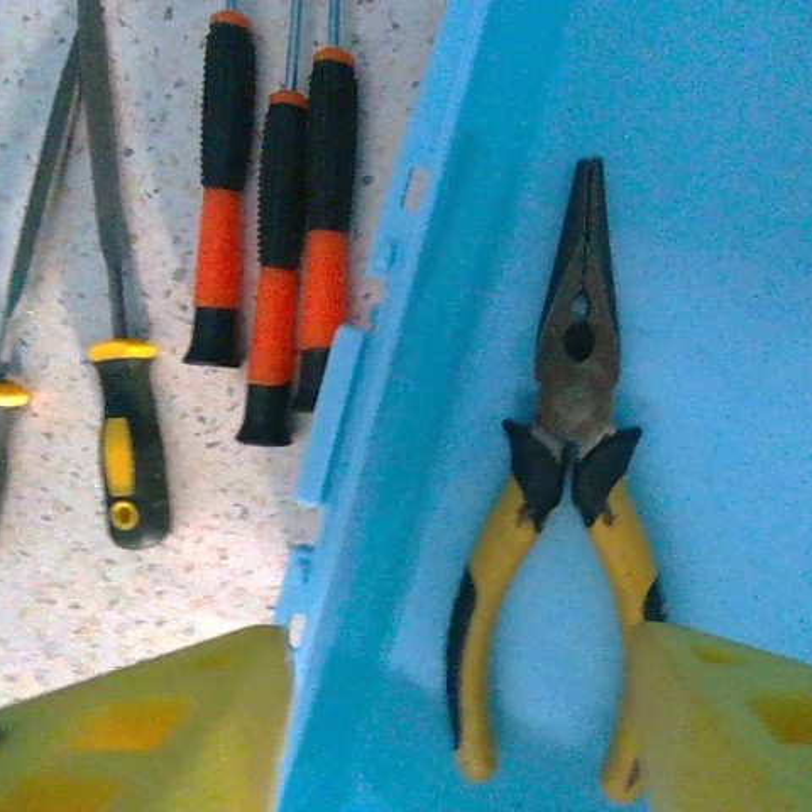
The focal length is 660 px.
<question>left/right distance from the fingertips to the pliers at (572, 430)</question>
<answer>2.9 centimetres to the right</answer>
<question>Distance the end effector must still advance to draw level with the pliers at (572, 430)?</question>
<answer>around 7.7 centimetres</answer>
